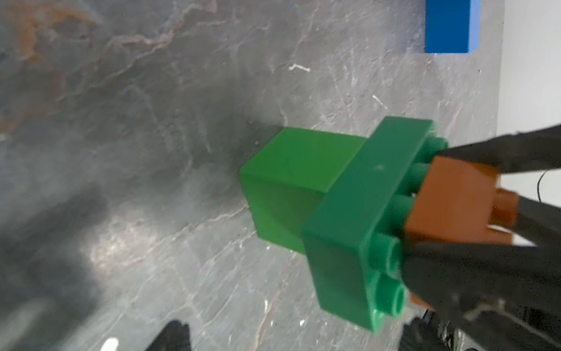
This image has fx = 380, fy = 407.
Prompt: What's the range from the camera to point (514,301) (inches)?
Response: about 3.4in

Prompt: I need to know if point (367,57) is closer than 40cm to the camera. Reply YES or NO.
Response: YES

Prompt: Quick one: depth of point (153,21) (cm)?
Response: about 10.3cm

